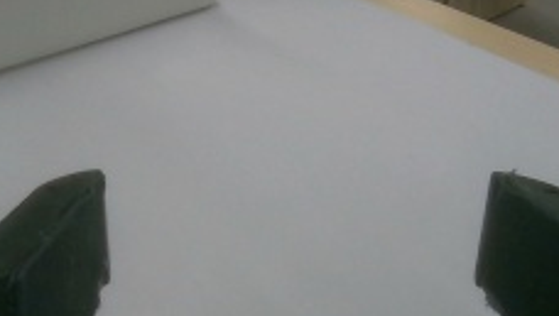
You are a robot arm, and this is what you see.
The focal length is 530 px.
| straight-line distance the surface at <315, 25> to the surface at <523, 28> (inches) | 74.8 |
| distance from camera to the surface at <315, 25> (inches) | 17.6 |
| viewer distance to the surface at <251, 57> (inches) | 15.8 |
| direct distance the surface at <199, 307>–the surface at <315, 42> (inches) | 10.1 |
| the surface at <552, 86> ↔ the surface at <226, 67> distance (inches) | 9.1 |
